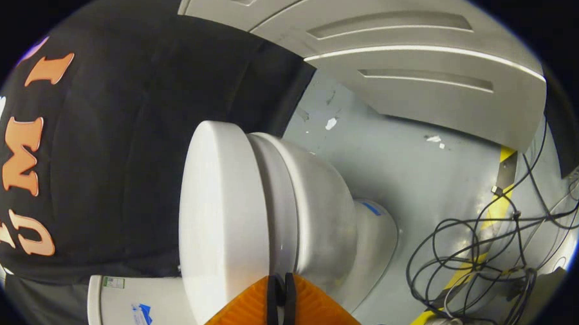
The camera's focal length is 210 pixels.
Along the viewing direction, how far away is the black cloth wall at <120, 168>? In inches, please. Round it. approximately 26 in
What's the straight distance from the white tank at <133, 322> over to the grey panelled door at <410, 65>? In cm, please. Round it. approximately 73 cm
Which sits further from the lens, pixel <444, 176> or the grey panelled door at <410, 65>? pixel <444, 176>
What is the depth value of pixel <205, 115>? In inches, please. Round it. approximately 31 in
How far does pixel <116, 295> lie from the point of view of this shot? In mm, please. approximately 275 mm
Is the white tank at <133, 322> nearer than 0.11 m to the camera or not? no
